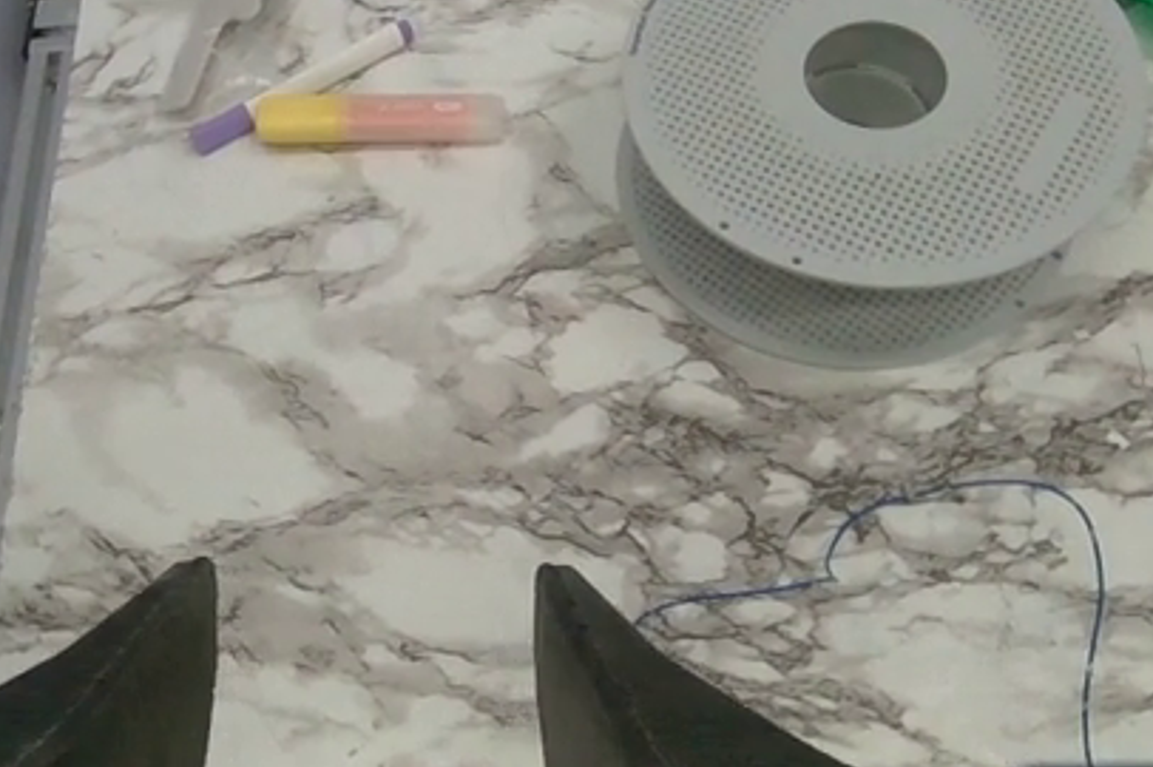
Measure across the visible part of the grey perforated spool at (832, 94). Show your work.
True size ≈ 19.5 cm
Opposite edges: (625, 77), (1142, 120)
Size in pixels = √((1142 − 625)² + (120 − 77)²) = 519 px
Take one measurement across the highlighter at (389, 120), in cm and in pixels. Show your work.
True size ≈ 11.9 cm
Opposite edges: (257, 120), (506, 120)
Size in pixels = 506 − 257 = 249 px
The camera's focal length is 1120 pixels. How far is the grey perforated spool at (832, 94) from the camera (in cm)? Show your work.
Distance = focal length × true size ÷ size in pixels = 1120 × 19.5 ÷ 519 = 42.1 cm
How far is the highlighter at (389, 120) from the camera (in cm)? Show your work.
Distance = focal length × true size ÷ size in pixels = 1120 × 11.9 ÷ 249 = 53.5 cm
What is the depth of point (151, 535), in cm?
46.9
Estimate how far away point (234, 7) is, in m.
0.564
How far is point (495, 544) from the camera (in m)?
0.450
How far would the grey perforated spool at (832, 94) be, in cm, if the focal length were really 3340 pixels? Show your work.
Distance = focal length × true size ÷ size in pixels = 3340 × 19.5 ÷ 519 = 125.5 cm
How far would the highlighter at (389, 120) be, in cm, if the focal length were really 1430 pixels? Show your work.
Distance = focal length × true size ÷ size in pixels = 1430 × 11.9 ÷ 249 = 68.3 cm
